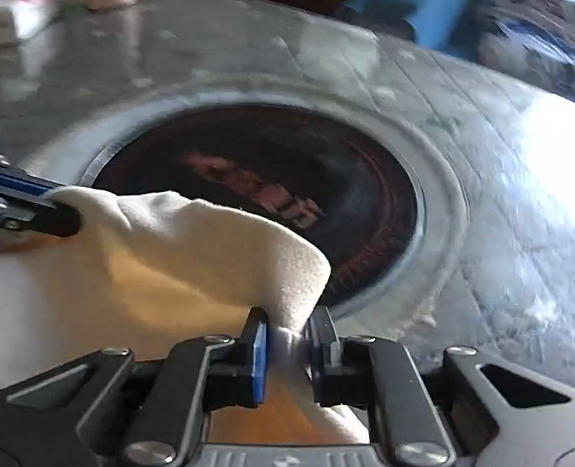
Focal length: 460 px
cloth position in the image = <137, 274>
